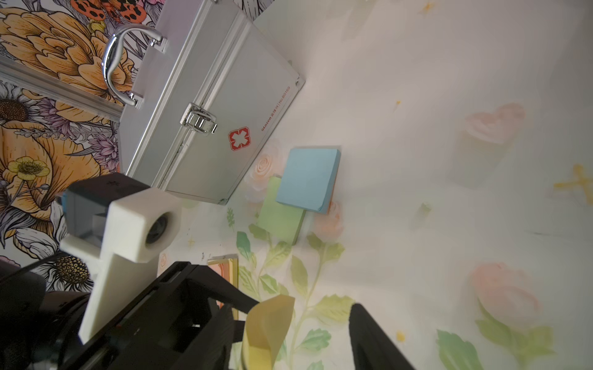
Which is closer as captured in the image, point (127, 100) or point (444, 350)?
point (444, 350)

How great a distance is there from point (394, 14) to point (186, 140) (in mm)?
314

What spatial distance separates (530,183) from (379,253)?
0.435 ft

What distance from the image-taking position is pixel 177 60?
230 mm

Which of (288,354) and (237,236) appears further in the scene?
(237,236)

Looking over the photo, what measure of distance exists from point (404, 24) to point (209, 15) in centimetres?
22.7

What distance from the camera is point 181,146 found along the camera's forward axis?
0.292m

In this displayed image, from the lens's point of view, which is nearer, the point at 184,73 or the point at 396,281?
the point at 396,281

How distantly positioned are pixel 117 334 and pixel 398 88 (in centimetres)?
32.0

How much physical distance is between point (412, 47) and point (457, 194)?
0.551ft

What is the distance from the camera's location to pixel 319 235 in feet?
0.885

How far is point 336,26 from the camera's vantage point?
1.026 ft

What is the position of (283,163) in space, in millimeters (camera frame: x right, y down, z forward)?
(-13, -44, 330)

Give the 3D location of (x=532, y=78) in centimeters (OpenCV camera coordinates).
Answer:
(20.6, -9.2, 17.7)

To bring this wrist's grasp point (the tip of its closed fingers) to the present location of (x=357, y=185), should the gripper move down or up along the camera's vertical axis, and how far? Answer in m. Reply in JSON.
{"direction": "up", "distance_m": 0.060}

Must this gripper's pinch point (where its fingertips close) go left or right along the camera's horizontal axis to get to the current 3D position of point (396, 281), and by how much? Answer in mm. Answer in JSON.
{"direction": "right", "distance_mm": 106}

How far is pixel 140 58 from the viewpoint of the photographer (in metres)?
0.556

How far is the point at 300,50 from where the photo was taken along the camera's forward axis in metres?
0.349

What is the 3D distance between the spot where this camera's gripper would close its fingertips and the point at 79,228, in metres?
0.119

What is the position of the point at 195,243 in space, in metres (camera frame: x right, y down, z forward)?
(-0.201, 0.098, 0.435)

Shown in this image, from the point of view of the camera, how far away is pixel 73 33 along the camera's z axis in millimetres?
472

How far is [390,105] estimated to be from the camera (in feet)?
0.803

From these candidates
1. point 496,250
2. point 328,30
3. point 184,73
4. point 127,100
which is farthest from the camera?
point 328,30

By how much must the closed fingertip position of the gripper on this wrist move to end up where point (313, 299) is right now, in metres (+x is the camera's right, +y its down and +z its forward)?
(0.027, 0.073, 0.163)

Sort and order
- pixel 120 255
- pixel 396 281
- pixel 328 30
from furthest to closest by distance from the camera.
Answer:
pixel 328 30
pixel 396 281
pixel 120 255

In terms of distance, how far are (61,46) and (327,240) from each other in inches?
28.91

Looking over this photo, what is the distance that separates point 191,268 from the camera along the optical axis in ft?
0.578
